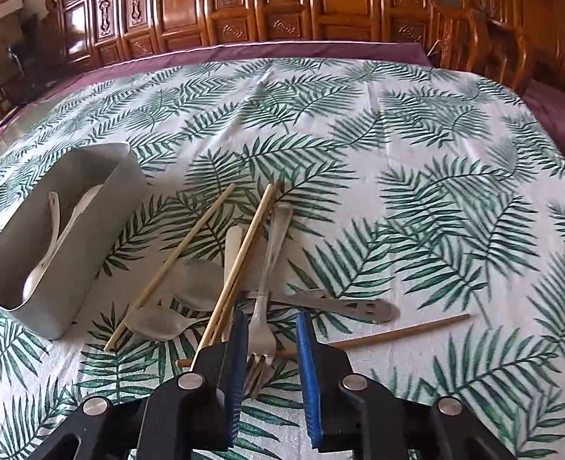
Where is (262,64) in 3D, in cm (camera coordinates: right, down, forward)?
(-3.7, -32.5, 55.0)

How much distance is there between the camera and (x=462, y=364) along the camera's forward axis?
0.172 m

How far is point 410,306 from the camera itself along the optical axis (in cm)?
20.6

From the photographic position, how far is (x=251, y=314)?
21.2 cm

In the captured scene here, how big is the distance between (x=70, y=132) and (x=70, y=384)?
0.501 metres

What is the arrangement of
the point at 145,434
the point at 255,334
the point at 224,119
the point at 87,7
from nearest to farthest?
the point at 145,434
the point at 255,334
the point at 224,119
the point at 87,7

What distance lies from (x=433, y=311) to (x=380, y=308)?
0.041m

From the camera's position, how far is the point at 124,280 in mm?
242

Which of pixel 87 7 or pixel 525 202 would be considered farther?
pixel 87 7

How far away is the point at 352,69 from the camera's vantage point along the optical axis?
506mm

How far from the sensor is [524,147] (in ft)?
1.087

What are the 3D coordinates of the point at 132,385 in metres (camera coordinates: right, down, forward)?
(-0.105, 0.108, 0.181)

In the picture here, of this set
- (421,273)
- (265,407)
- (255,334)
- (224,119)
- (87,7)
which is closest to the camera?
(265,407)

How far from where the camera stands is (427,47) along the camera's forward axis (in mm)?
925

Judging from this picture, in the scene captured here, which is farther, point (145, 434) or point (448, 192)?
point (448, 192)

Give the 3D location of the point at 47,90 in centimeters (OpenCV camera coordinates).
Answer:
(-129.0, -79.9, 124.2)

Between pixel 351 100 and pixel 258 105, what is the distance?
0.135m

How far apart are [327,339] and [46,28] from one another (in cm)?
219.7

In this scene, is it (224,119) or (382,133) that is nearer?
(382,133)

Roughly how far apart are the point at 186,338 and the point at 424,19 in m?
1.253

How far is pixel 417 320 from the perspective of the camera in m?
0.198

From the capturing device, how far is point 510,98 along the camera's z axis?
439 mm

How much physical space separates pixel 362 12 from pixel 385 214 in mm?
1070
